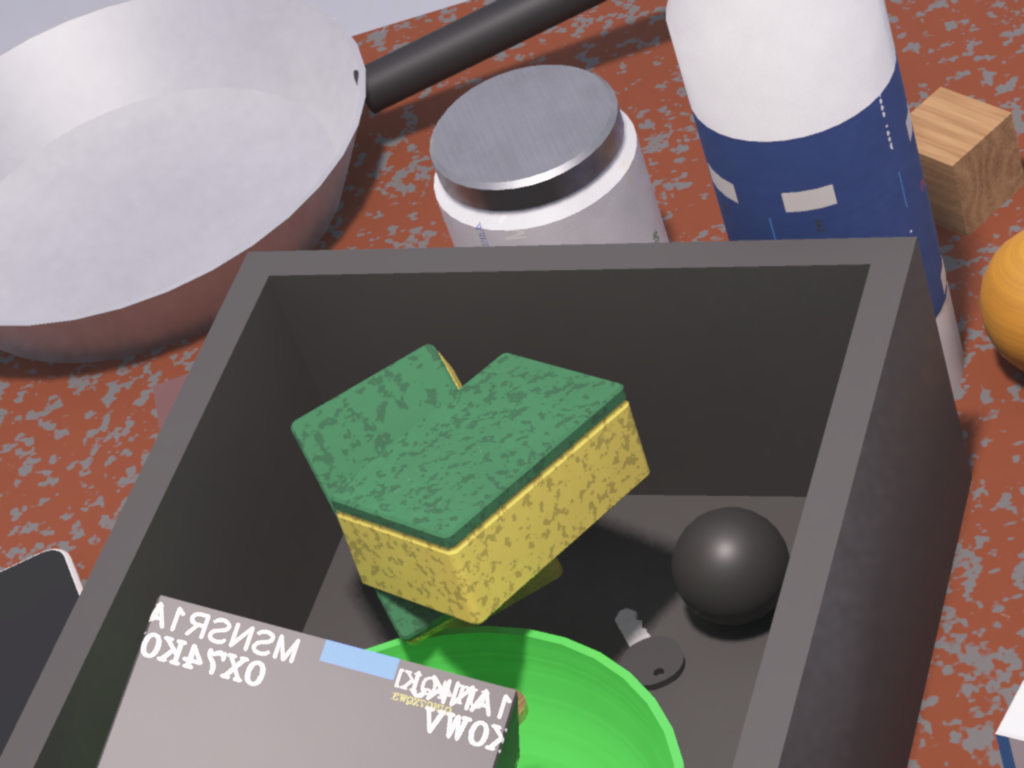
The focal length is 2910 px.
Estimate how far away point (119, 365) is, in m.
1.278
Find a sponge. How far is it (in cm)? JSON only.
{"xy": [491, 486], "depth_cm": 97.4}
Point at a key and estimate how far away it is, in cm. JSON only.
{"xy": [649, 653], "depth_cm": 106.0}
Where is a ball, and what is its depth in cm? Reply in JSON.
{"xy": [730, 565], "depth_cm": 103.4}
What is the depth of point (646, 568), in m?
1.096
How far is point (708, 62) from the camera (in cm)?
101.1
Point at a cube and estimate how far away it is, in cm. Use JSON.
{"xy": [966, 158], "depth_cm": 117.0}
